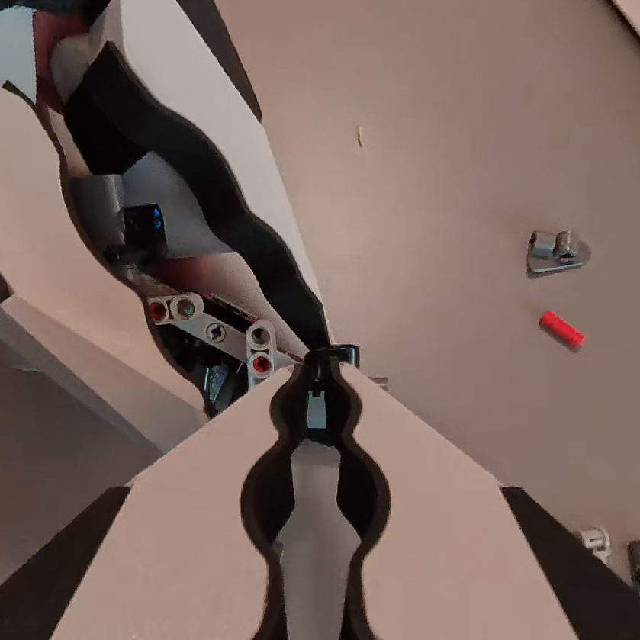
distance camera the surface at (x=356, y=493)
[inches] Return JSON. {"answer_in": 4.0}
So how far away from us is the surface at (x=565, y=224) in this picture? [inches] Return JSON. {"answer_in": 9.0}
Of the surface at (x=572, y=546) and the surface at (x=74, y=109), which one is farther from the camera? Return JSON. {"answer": "surface at (x=74, y=109)"}
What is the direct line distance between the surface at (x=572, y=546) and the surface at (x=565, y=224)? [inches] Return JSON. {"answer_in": 6.7}
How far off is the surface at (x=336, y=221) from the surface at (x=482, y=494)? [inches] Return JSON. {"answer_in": 5.8}
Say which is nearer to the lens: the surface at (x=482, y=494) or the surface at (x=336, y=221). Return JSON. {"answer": "surface at (x=482, y=494)"}
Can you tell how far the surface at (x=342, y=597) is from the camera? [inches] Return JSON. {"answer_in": 6.8}
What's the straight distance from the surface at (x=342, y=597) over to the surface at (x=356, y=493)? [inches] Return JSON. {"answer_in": 3.6}
